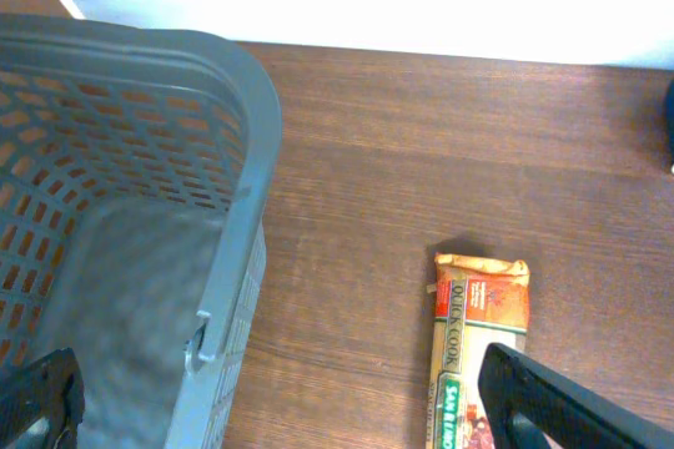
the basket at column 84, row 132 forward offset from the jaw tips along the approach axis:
28.5 centimetres
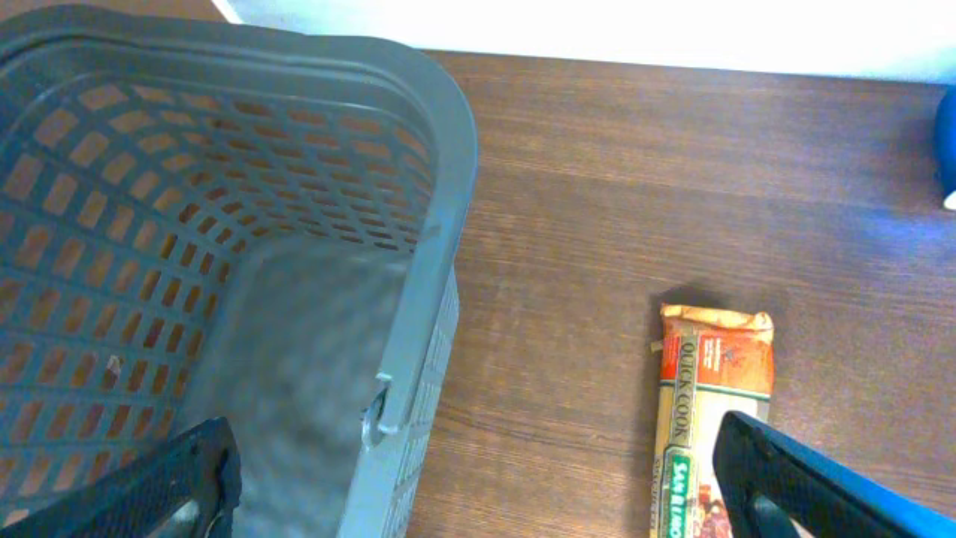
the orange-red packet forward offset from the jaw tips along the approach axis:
26.4 centimetres
